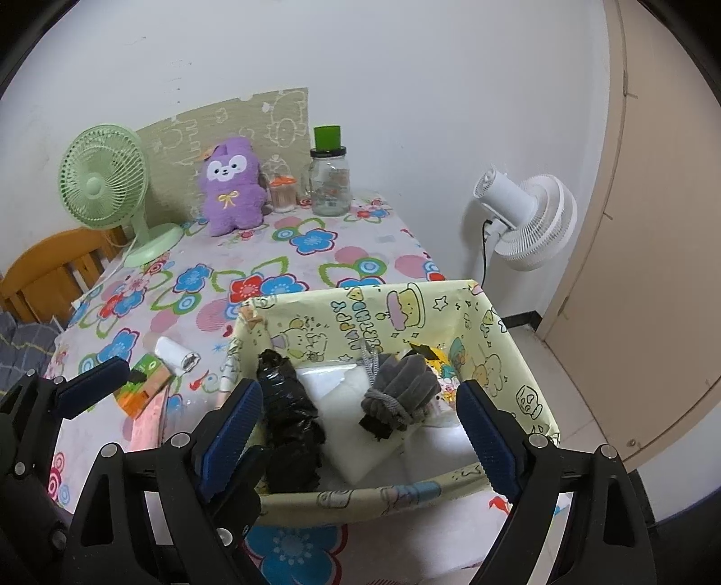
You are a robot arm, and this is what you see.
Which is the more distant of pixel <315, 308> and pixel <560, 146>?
Pixel <560, 146>, I'd say.
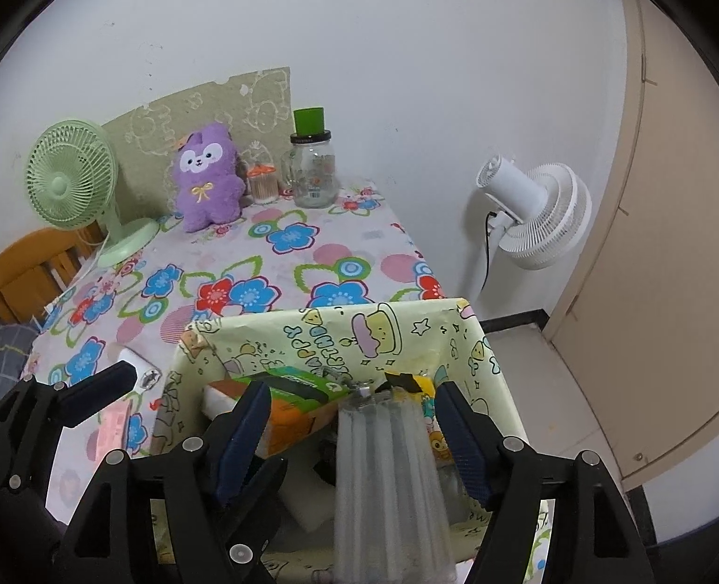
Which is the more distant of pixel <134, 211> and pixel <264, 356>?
Pixel <134, 211>, I'd say.
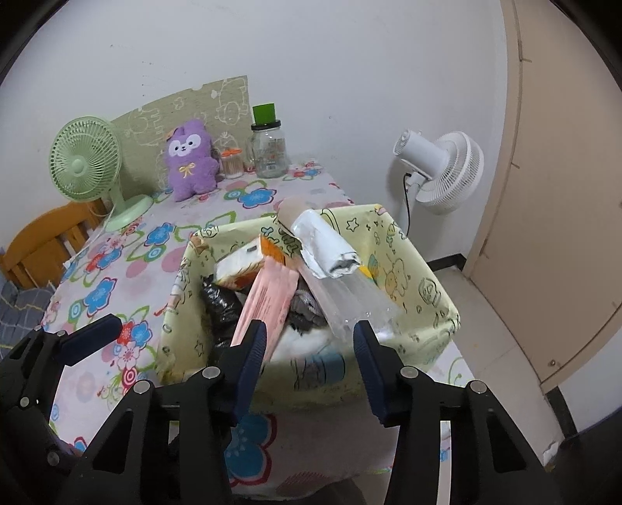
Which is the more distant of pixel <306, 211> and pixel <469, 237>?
Pixel <469, 237>, I'd say.
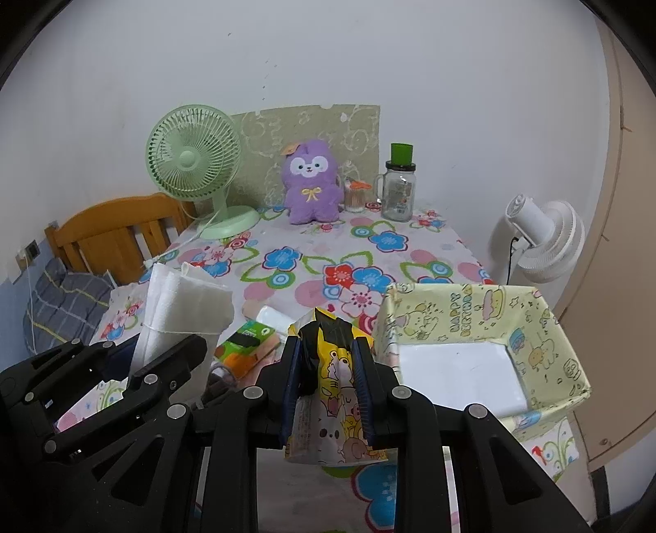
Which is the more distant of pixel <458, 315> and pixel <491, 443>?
Pixel <458, 315>, I'd say.
